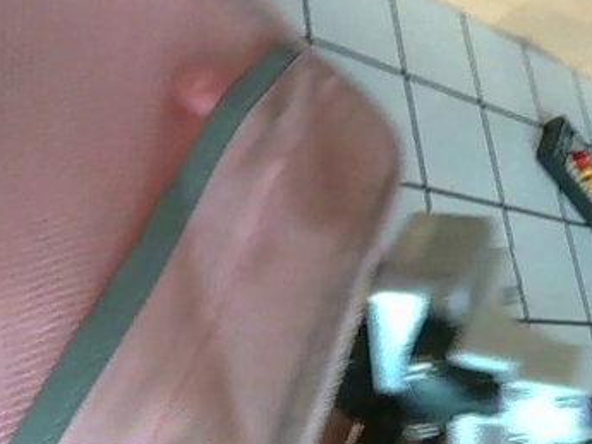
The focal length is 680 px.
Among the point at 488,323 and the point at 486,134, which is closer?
the point at 488,323

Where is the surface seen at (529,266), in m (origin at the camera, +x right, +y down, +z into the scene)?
(0.201, 0.038, 0.575)

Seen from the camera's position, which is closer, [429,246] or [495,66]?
[429,246]

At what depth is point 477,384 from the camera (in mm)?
155

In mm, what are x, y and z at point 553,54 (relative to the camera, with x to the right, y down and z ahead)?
(280, -183, 730)

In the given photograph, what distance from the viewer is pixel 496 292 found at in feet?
0.542

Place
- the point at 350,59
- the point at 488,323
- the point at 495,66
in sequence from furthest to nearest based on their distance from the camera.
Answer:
the point at 495,66, the point at 350,59, the point at 488,323

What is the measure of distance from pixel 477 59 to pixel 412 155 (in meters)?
0.172

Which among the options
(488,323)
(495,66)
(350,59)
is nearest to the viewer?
(488,323)

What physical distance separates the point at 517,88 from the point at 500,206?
0.156 meters

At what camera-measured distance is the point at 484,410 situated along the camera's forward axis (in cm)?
15.8

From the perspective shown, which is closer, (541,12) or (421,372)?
(421,372)

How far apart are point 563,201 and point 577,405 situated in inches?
21.70

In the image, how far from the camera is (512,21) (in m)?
0.667

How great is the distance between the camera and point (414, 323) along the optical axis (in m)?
0.162

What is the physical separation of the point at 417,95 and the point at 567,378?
0.434 m

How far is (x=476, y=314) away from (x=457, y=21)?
1.741 ft

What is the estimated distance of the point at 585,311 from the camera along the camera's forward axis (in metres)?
0.611

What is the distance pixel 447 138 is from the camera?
1.838 feet

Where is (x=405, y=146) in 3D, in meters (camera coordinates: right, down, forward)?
(0.086, -0.059, 0.529)

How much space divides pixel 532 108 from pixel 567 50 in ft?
0.347

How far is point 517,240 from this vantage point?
57.7 cm

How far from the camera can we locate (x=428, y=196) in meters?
0.517
